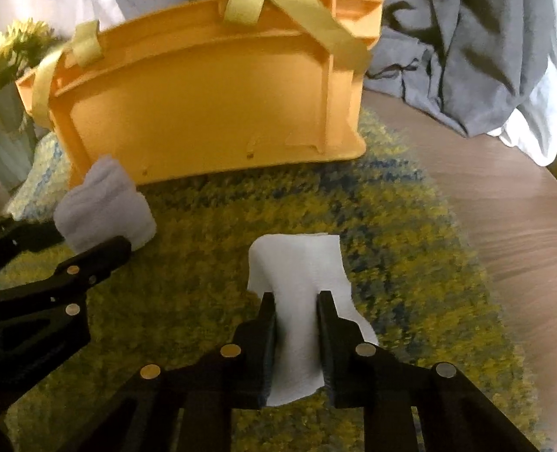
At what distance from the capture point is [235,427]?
98 millimetres

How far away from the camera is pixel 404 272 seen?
14.8cm

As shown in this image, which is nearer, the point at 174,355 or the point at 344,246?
the point at 174,355

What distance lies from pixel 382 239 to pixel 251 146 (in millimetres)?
124

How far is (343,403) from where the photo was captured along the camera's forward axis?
0.059 meters

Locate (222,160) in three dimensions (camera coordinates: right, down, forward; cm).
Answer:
(-4.5, -5.3, 20.8)

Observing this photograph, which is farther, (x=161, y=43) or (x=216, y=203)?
(x=216, y=203)

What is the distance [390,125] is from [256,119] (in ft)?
0.580

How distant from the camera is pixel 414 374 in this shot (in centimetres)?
5.9

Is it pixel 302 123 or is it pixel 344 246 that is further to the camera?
pixel 302 123

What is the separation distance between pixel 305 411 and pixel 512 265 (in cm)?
18.3

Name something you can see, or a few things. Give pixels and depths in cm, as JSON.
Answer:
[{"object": "basket", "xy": [214, 104], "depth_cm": 17.5}, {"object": "roll", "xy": [104, 204], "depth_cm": 13.4}, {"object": "white folded cloth", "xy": [299, 277], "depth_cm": 11.4}]

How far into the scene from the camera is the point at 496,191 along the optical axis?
0.662 ft

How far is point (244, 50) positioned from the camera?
0.469ft

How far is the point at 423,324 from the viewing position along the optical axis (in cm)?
12.5

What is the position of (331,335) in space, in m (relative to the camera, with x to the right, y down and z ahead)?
(0.017, 0.036, 0.082)

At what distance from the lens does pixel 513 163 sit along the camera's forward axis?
0.236 meters

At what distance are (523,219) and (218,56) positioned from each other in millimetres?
296
